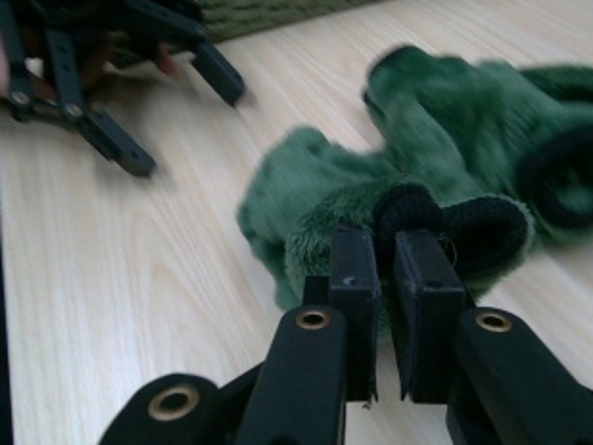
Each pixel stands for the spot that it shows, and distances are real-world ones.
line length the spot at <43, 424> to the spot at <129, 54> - 0.263 metres.
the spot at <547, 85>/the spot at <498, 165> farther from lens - The spot at <547, 85>.
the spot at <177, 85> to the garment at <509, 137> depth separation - 0.141 metres.
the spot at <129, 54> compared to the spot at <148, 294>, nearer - The spot at <148, 294>.
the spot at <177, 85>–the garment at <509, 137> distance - 0.242 metres.
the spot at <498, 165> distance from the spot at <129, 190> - 0.203 metres.
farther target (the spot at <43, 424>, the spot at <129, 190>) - The spot at <129, 190>.
